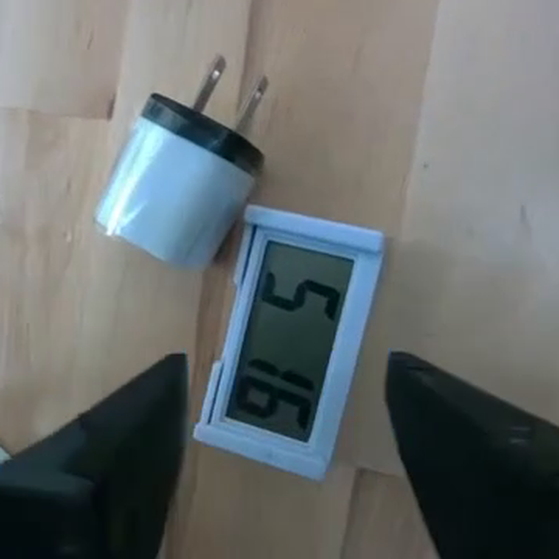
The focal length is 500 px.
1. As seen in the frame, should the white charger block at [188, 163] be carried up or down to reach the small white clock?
Down
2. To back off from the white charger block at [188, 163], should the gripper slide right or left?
Right
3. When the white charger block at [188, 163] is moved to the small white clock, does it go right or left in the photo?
Right
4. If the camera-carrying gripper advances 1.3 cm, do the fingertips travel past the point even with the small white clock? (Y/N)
N
